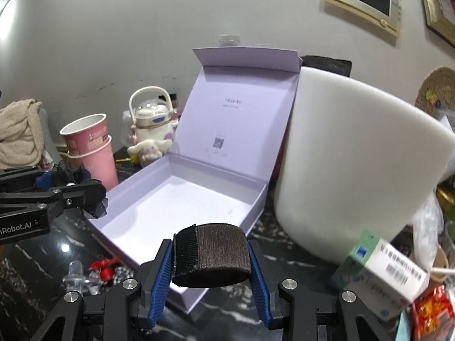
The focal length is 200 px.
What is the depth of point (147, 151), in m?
0.402
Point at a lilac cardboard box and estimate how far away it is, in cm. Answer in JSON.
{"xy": [215, 173], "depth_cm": 37.7}
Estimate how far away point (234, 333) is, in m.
0.195
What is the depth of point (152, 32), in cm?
49.4
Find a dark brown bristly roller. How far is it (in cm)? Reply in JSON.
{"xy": [211, 255], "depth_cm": 9.1}
